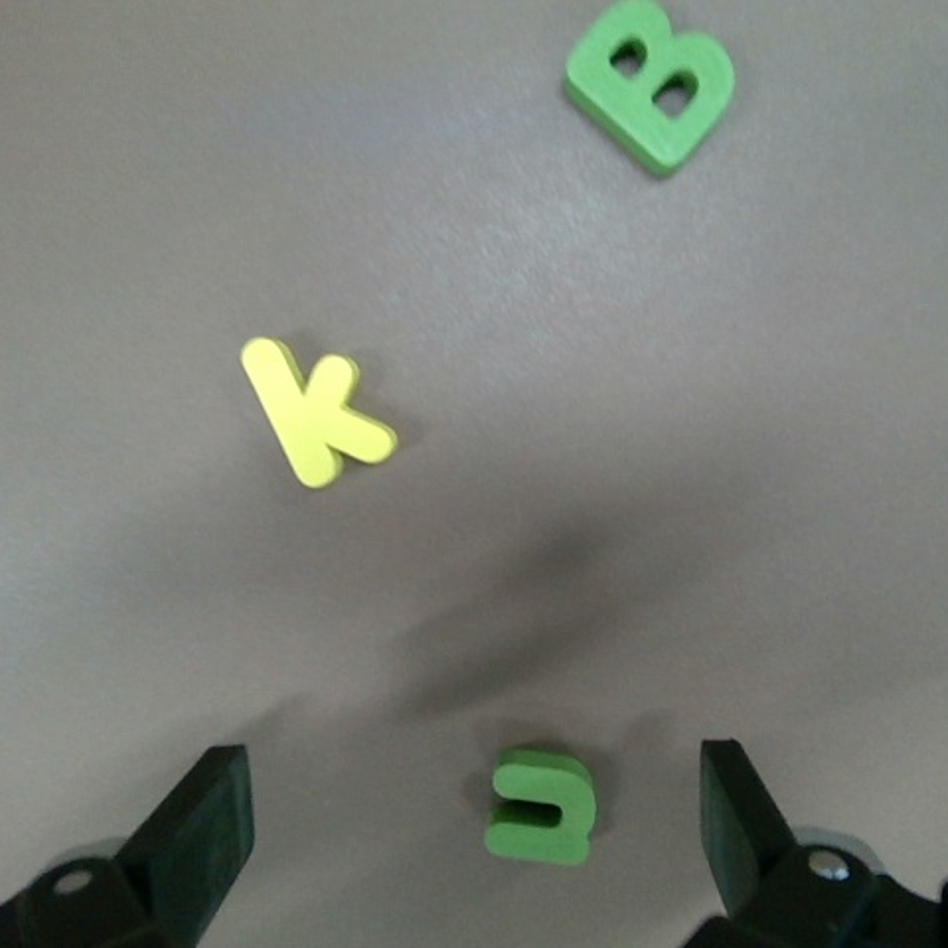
1. In its own camera frame, must the tool tip rise or drop to point straight at the small green letter at (544, 824)?
down
